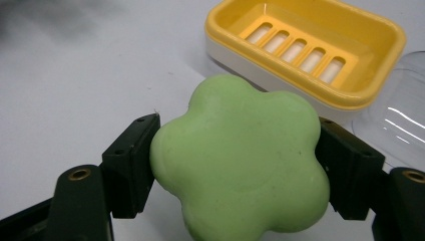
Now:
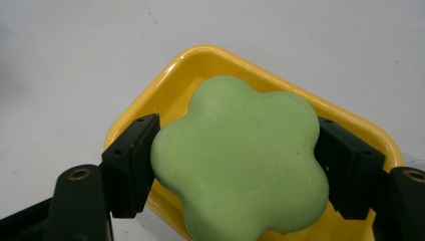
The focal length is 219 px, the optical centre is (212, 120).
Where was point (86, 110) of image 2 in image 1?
[171, 25]
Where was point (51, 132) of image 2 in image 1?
[145, 35]
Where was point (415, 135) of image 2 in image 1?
[414, 53]
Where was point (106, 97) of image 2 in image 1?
[186, 18]
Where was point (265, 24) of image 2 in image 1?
out of view
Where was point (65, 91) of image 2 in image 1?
[154, 13]
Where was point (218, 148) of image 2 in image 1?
moved
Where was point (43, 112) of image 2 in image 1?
[138, 24]
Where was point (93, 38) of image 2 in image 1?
out of view
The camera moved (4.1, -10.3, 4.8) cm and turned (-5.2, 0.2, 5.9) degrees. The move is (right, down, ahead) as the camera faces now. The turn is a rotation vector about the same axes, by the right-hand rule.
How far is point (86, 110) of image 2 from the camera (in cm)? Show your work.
In image 1: (171, 25)
Lens distortion: small
Corrected for the turn = (171, 25) rotated by (5.2, -0.2, -5.9) degrees = (157, 5)
Shift in y = 5 - 110 = -105 px
Pixels from centre = 5 - 120 = -115 px
Depth = (focal length · move down - pixels from centre · move ahead) / shift = (219 · (-10.3) - (-115) · 4.8) / (-105) = (-2255.7 - (-552)) / (-105) = -1703.7 / (-105) = 16.2 cm
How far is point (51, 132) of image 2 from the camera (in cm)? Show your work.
In image 1: (145, 35)
Lens distortion: small
Corrected for the turn = (145, 35) rotated by (5.2, -0.2, -5.9) degrees = (132, 19)
Shift in y = 19 - 132 = -113 px
Pixels from centre = 19 - 120 = -101 px
Depth = (focal length · move down - pixels from centre · move ahead) / shift = (219 · (-10.3) - (-101) · 4.8) / (-113) = (-2255.7 - (-484.8)) / (-113) = -1770.9 / (-113) = 15.7 cm
